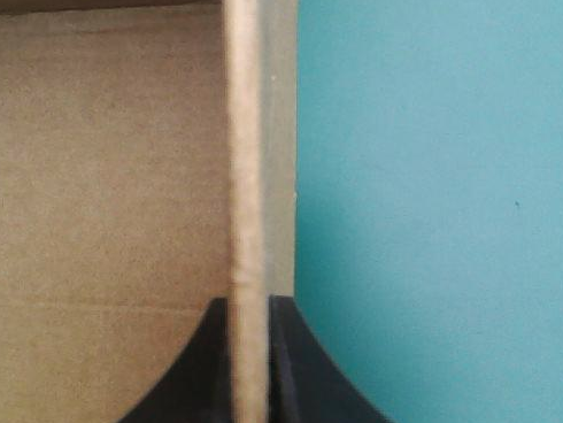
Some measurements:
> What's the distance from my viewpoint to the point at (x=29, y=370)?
approx. 7.2 in
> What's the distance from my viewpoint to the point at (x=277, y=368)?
approx. 3.6 in
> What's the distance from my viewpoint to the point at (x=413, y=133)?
approx. 12.3 in
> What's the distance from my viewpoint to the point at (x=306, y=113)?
approx. 12.8 in
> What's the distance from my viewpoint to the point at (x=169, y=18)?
approx. 6.6 in
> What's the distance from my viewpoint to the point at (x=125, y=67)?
approx. 6.7 in
